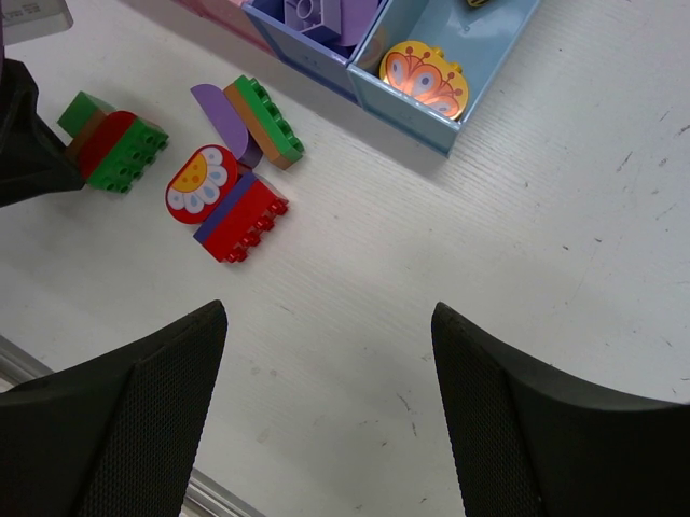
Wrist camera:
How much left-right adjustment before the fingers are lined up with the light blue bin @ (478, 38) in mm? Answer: 99 millimeters right
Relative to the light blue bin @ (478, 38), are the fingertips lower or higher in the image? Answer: lower
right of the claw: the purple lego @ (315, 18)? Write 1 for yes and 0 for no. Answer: 0
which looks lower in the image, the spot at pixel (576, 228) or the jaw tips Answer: the jaw tips
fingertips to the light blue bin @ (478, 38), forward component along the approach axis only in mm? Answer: approx. 231 millimeters
